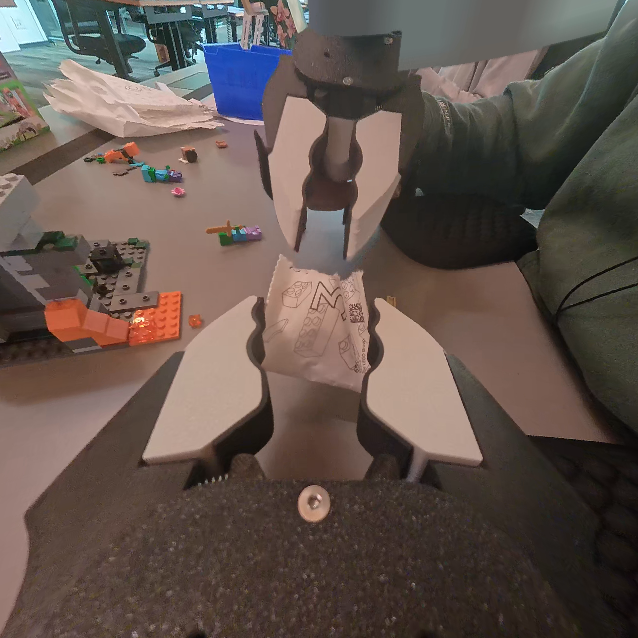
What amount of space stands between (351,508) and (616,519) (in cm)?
17.6

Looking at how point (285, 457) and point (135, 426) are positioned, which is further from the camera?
point (285, 457)

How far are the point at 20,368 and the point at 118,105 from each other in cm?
43.2

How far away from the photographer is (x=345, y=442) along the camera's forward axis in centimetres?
16.3

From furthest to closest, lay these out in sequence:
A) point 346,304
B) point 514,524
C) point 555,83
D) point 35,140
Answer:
1. point 35,140
2. point 555,83
3. point 346,304
4. point 514,524

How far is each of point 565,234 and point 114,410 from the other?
376mm

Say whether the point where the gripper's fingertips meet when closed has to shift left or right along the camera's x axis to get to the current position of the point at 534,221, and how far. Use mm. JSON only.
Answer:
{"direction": "right", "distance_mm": 289}

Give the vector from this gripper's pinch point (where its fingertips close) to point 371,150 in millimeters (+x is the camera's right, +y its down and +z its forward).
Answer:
(31, -86, 8)

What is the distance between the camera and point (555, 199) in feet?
0.866

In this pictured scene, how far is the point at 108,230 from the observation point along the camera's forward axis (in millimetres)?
275

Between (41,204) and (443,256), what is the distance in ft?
1.431

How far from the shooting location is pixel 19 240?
13.5 cm

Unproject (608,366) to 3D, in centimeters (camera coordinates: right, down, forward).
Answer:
(18.5, 3.0, 17.1)

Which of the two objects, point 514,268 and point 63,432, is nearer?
point 63,432

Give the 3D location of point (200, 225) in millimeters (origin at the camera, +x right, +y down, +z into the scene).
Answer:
(-131, -103, 295)

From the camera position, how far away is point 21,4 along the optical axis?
3726 millimetres

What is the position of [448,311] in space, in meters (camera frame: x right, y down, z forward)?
(0.117, -0.006, 0.243)

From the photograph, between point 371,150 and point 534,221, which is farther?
point 534,221

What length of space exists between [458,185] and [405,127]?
0.242 metres

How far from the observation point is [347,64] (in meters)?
0.159

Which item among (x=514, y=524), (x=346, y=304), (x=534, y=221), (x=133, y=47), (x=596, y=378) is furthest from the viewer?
(x=133, y=47)

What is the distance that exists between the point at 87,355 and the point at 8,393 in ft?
0.137

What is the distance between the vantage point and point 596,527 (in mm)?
129

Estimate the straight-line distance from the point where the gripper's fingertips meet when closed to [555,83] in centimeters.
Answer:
36.2

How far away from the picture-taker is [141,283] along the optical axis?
0.228m

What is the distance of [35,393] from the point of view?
0.164 meters

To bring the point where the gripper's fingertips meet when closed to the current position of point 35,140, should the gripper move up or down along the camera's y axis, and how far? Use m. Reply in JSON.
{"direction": "up", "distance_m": 0.257}
